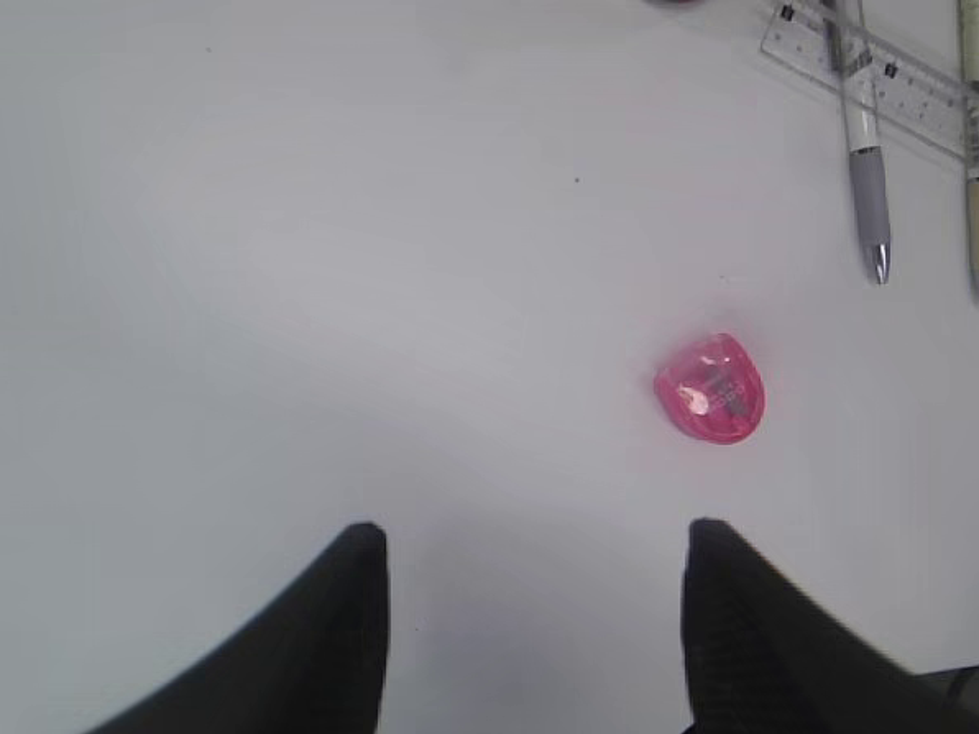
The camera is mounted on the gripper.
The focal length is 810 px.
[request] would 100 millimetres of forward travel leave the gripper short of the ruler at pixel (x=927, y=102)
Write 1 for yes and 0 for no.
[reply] 1
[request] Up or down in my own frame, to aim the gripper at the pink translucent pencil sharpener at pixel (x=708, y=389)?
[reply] Down.
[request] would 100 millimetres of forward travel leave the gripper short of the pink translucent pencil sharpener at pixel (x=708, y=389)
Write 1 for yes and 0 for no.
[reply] 1
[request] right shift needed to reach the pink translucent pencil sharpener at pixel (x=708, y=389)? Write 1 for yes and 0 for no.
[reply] 1
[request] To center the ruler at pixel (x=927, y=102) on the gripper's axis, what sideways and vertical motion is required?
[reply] 16.6 centimetres to the right / 5.4 centimetres up.
